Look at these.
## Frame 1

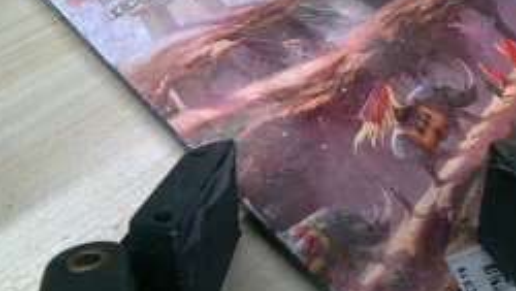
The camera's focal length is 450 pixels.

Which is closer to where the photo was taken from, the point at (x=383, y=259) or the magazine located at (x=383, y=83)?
The point at (x=383, y=259) is nearer the lens.
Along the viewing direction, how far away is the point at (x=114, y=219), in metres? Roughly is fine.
About 0.11 m from the camera.
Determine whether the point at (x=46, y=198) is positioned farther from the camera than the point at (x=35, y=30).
No
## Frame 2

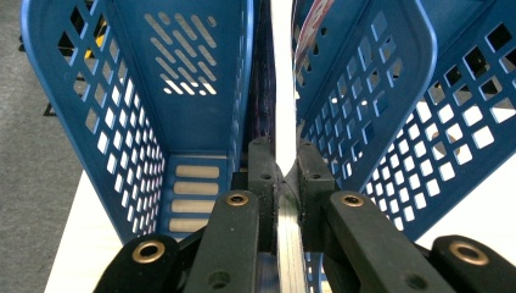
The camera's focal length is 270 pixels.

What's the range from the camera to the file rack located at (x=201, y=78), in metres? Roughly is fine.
The camera is 0.24 m from the file rack located at (x=201, y=78).
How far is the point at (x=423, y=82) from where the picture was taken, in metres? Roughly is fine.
Its depth is about 0.12 m.
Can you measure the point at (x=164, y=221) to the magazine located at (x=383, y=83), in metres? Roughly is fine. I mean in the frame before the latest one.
It comes to 0.08 m.
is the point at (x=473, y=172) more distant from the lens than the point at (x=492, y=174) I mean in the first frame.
Yes
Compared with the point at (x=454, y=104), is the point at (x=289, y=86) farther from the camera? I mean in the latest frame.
No
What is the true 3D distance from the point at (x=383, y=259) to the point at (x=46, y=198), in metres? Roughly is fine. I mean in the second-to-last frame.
Looks like 0.08 m.
